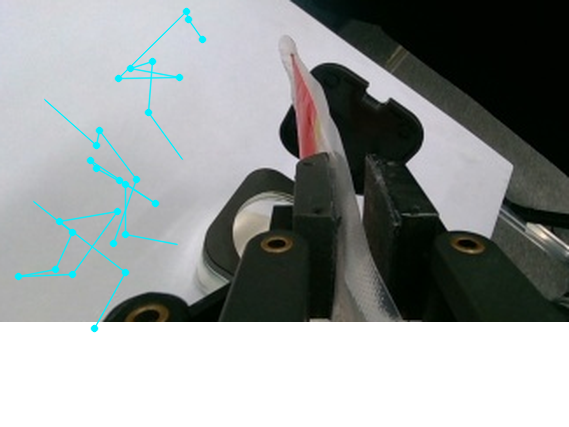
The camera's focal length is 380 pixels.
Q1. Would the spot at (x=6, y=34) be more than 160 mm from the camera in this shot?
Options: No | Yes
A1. Yes

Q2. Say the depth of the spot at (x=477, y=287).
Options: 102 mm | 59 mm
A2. 59 mm

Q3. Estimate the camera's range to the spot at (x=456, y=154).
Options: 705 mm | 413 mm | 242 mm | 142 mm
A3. 413 mm

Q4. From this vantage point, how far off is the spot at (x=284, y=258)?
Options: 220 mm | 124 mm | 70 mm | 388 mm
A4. 70 mm

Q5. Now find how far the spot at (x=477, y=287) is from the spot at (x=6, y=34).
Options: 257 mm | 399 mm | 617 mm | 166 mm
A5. 399 mm

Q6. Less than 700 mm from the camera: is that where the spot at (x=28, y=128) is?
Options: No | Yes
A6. Yes

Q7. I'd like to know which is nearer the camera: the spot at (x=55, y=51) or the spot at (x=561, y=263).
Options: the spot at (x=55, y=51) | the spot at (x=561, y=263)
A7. the spot at (x=55, y=51)

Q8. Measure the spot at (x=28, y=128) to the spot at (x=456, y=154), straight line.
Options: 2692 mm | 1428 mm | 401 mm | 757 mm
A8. 401 mm

